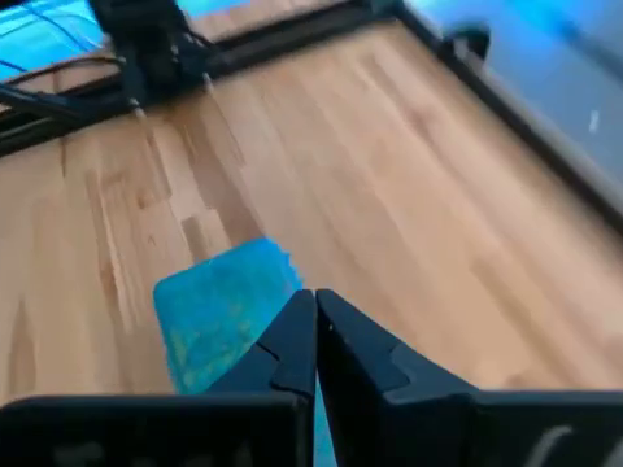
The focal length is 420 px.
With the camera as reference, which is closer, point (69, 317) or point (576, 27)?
point (69, 317)

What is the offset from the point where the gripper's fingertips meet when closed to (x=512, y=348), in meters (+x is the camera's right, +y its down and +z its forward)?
(0.181, 0.086, 0.290)

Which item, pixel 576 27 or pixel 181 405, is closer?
pixel 181 405

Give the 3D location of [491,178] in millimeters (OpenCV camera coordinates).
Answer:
(208, -64, 509)

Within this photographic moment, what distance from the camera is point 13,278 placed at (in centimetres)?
46.5

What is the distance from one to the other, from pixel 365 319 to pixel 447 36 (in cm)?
63.8

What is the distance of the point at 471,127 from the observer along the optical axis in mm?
556

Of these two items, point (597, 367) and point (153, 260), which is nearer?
point (597, 367)

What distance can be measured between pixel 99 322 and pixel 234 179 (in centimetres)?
22.9

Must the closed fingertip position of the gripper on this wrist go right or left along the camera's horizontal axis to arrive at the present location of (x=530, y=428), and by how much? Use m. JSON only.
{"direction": "right", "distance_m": 0.016}

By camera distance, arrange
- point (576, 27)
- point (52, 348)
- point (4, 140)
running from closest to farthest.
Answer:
point (52, 348) < point (4, 140) < point (576, 27)

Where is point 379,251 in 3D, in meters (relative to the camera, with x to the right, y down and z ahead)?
(0.072, 0.019, 0.463)

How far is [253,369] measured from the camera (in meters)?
0.065

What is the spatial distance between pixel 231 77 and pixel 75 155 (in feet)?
0.847

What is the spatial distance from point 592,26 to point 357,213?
2.437 metres

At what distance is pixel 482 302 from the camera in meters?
0.425

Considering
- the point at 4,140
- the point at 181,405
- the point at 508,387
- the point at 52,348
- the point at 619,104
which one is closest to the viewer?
the point at 181,405

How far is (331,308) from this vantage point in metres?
0.093

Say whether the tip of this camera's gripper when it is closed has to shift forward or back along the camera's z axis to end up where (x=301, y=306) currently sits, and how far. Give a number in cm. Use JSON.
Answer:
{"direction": "back", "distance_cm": 1.8}

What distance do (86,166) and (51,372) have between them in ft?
0.934

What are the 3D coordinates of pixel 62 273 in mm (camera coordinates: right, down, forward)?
(-289, 46, 466)

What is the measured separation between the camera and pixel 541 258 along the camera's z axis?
448 mm

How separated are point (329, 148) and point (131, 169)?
0.265 meters

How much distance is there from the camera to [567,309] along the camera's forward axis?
418 millimetres

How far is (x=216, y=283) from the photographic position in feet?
1.271

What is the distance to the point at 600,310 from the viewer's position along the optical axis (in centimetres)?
41.5

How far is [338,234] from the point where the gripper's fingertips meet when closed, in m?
0.369
